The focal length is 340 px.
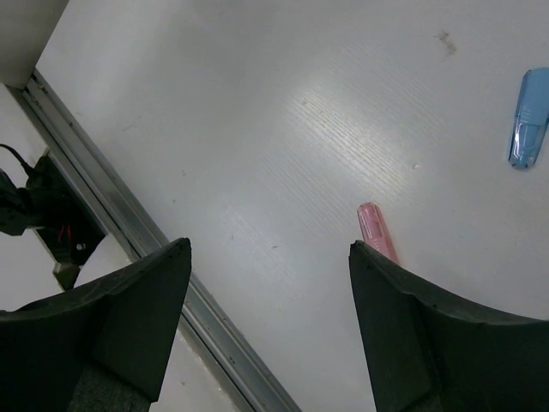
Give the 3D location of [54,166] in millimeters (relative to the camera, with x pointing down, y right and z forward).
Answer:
(-62, -375, 549)

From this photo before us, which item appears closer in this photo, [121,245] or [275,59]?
[275,59]

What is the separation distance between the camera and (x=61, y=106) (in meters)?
0.565

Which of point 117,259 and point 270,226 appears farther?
point 117,259

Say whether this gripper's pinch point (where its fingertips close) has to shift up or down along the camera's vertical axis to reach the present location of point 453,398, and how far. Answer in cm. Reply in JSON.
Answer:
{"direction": "down", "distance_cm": 1.8}

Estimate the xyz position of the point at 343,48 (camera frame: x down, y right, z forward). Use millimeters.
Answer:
(-170, 67, 367)

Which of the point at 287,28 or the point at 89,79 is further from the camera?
the point at 89,79

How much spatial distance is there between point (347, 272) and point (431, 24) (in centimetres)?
26.5

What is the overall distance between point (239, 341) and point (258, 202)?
17.0cm

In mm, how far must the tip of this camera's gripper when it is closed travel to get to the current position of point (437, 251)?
235

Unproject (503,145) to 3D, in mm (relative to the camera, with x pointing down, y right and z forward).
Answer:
(-53, 202, 303)

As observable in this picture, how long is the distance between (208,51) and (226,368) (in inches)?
16.00

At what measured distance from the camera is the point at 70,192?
0.531 meters

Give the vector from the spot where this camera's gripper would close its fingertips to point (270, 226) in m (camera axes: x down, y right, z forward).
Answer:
(0.007, -0.008, 0.247)

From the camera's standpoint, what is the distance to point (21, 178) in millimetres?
589

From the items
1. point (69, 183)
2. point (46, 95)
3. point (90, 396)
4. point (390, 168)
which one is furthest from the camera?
point (46, 95)

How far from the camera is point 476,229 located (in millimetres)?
310

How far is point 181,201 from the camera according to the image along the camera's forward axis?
0.451 meters

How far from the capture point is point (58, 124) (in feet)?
1.858

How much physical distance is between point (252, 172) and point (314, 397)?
265 millimetres

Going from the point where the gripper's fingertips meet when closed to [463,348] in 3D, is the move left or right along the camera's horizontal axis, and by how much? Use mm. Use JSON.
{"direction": "right", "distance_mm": 36}

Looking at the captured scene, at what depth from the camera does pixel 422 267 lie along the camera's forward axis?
0.328 m

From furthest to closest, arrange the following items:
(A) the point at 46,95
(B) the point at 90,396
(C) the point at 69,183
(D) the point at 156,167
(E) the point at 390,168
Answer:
(A) the point at 46,95 → (C) the point at 69,183 → (D) the point at 156,167 → (E) the point at 390,168 → (B) the point at 90,396

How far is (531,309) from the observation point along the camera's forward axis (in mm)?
291

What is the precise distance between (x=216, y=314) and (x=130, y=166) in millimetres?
248

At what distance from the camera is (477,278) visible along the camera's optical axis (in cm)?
30.8

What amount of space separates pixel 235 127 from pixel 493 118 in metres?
0.278
